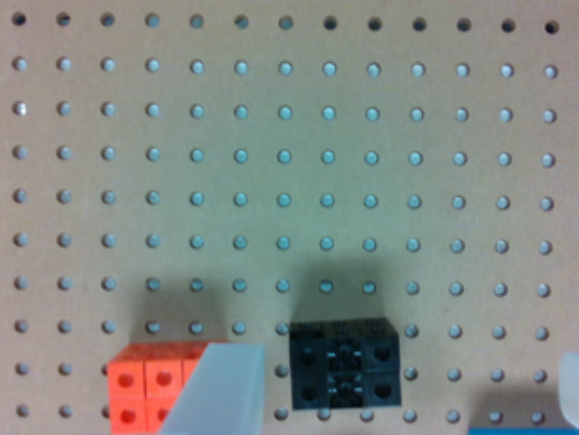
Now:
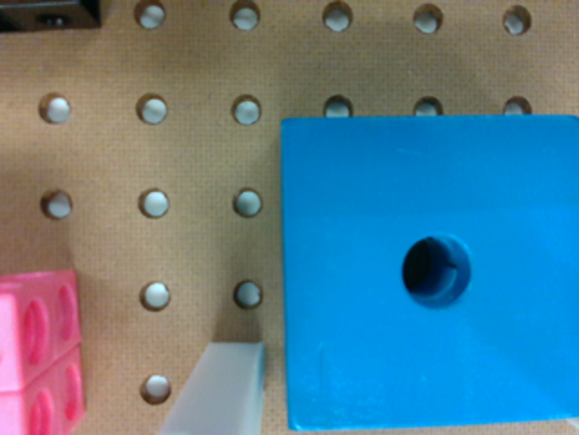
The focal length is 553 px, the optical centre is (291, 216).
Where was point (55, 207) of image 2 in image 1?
out of view
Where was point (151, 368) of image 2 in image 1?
out of view
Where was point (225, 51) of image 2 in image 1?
[444, 391]
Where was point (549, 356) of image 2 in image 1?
out of view
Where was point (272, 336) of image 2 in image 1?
out of view
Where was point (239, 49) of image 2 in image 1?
[451, 390]
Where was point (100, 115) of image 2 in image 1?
[387, 419]
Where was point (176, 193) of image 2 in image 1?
out of view
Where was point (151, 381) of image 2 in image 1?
out of view
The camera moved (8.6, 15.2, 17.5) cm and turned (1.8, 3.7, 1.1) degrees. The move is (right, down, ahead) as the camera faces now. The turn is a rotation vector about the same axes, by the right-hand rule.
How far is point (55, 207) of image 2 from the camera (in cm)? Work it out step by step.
Same point in image 1: out of view, so can't triangulate
Estimated depth ≈ 14.7 cm
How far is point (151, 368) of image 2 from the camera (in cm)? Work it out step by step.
Same point in image 1: out of view, so can't triangulate
Estimated depth ≈ 14.7 cm
